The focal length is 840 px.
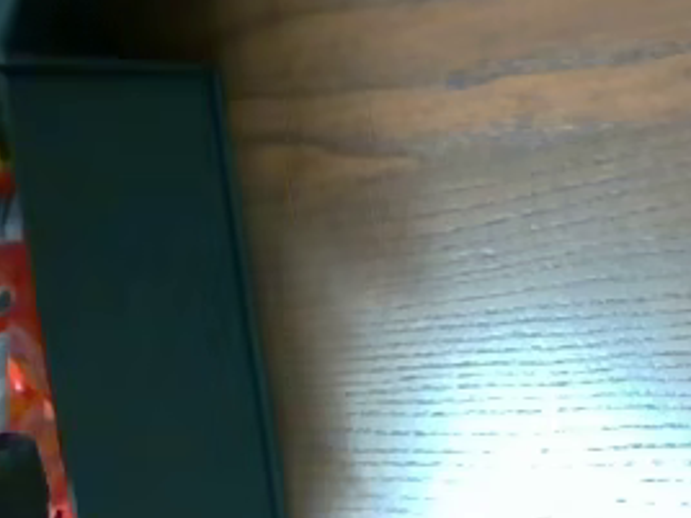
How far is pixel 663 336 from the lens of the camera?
0.716 ft

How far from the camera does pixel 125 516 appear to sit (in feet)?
0.819

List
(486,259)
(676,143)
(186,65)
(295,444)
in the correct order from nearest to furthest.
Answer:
(676,143) → (486,259) → (186,65) → (295,444)

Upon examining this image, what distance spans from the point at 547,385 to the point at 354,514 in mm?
85

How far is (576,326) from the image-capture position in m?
0.231

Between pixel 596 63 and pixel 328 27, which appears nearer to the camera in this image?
pixel 596 63

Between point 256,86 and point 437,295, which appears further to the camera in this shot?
point 256,86

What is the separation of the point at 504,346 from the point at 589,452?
3.8cm

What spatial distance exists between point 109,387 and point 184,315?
0.107 feet

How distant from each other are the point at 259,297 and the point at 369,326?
0.043m

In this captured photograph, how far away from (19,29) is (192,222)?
3.08 inches

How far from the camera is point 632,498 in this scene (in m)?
0.232

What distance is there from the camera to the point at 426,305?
0.837 ft

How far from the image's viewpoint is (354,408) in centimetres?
27.7

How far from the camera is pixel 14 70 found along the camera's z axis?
0.222 metres

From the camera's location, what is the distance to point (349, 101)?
25.6 cm

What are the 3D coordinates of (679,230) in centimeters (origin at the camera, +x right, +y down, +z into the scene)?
(8.7, -0.7, 21.1)

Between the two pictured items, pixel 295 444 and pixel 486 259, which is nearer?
pixel 486 259

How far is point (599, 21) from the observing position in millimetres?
211

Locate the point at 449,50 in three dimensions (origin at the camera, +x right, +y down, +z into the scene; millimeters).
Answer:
(30, -60, 235)

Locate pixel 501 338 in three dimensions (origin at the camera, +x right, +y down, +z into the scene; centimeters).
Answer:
(4.6, 2.3, 24.4)

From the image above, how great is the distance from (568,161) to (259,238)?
11.0 cm

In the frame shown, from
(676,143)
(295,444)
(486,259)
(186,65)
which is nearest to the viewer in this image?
(676,143)
